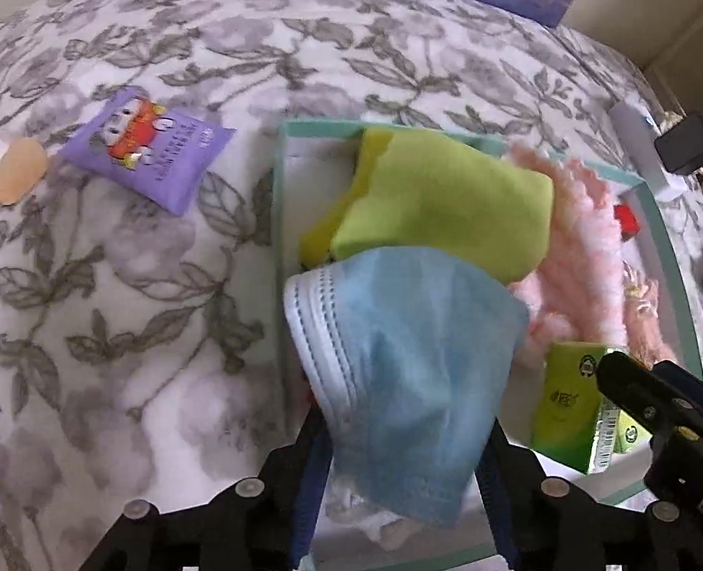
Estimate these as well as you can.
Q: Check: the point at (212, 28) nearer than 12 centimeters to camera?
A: nope
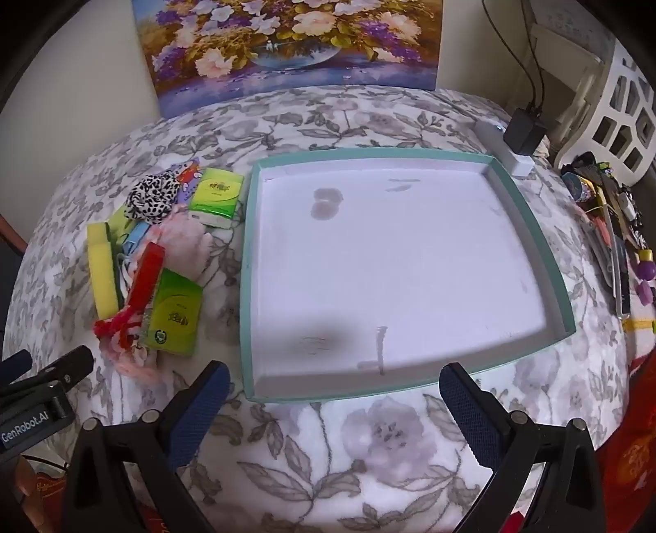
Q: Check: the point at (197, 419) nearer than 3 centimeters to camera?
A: nope
